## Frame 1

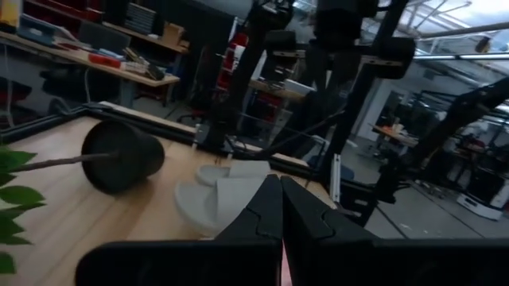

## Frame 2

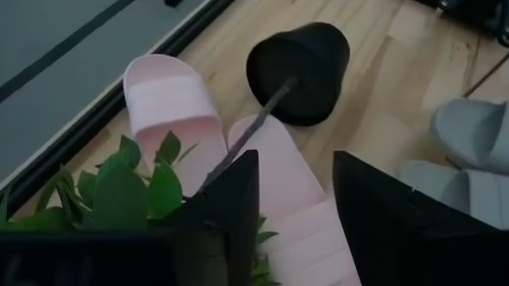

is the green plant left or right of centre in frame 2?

left

